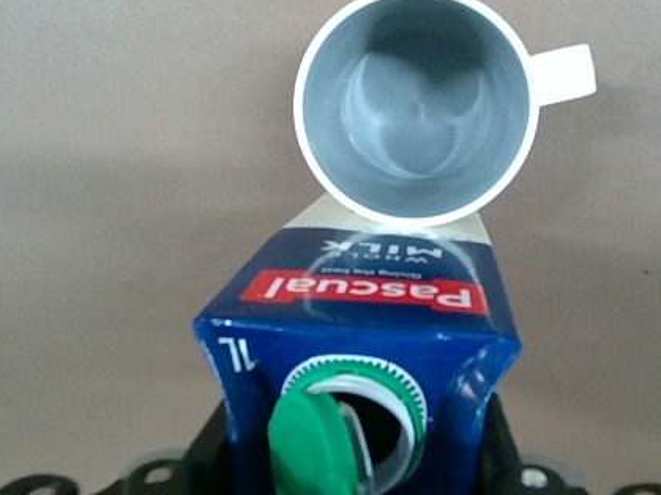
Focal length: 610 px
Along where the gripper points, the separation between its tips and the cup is 14.1 cm.
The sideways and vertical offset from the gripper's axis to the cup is 2.0 cm to the right and 10.7 cm up.
